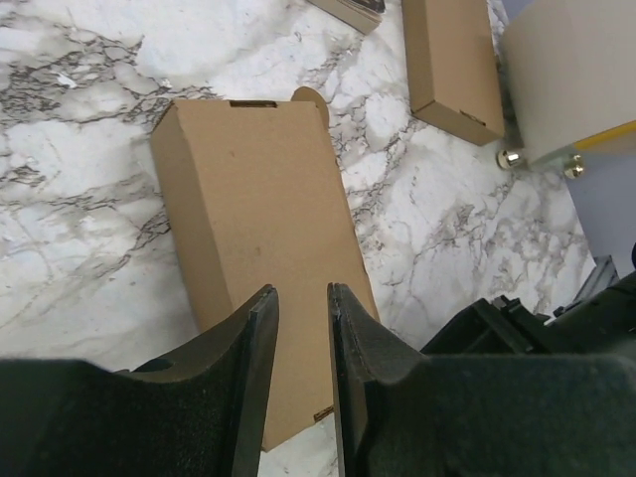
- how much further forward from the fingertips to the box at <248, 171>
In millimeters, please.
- The box at <248, 171> is 81 mm ahead.
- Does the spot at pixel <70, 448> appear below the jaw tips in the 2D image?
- Yes.
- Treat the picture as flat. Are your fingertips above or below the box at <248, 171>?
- The fingertips appear below the box at <248, 171> in the picture.
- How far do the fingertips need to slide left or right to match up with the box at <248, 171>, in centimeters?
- Best guess: 3.1 cm to the left.
